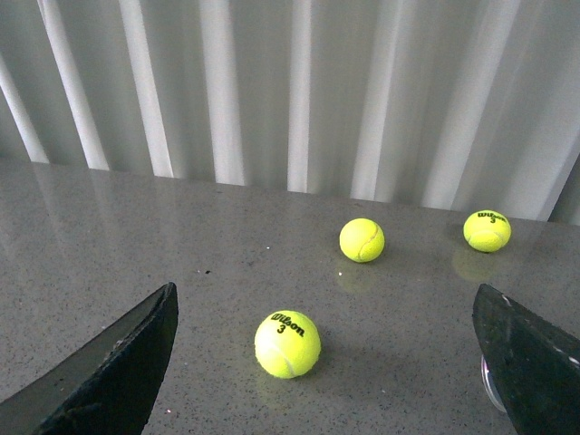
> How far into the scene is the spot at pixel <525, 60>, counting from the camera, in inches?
22.4
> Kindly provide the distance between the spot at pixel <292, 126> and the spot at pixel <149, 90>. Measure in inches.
11.2
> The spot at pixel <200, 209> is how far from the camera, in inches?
26.8
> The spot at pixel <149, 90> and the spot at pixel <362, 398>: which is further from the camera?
spot at pixel <149, 90>
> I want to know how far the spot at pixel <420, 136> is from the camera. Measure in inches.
26.0
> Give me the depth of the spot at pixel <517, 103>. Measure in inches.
23.8
